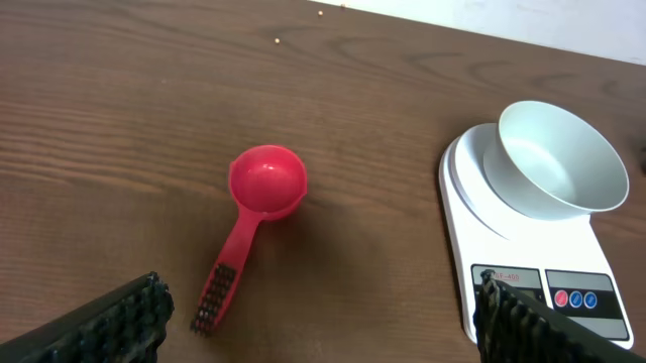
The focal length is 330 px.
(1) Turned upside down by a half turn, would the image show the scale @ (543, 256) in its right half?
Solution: no
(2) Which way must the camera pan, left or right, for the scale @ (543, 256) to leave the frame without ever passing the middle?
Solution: left
